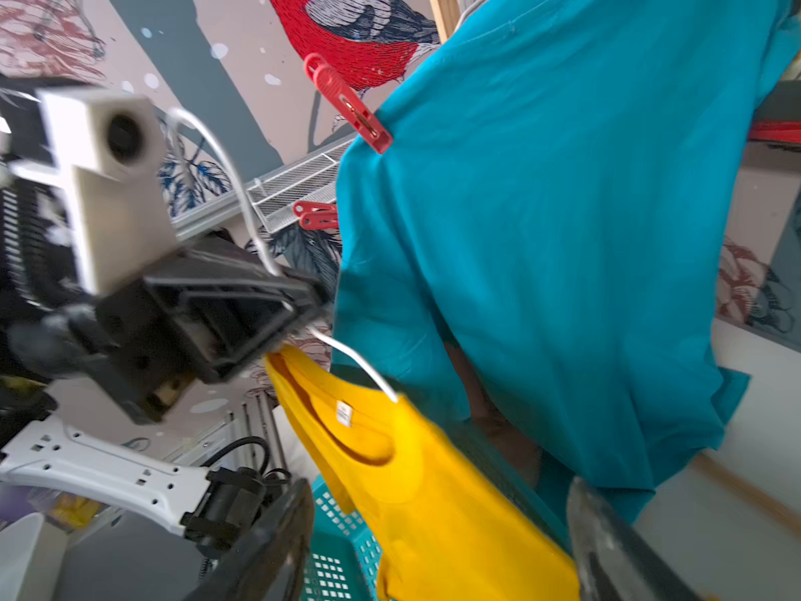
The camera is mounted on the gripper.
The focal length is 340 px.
Q1. How much left-right adjustment before the fingers are lined up with the clothespin at (322, 74)?
A1. Left 0.059 m

Q2. How far does the hand need to go straight ahead to be even with the yellow t-shirt at (467, 553)?
A2. Around 0.031 m

Q3. Could you tell me the side and height adjustment to line the gripper up with the yellow t-shirt at (467, 553)?
A3. Right 0.013 m, down 0.083 m

Q4. So how far away from us is the clothespin at (322, 74) in this picture?
A4. Around 0.169 m

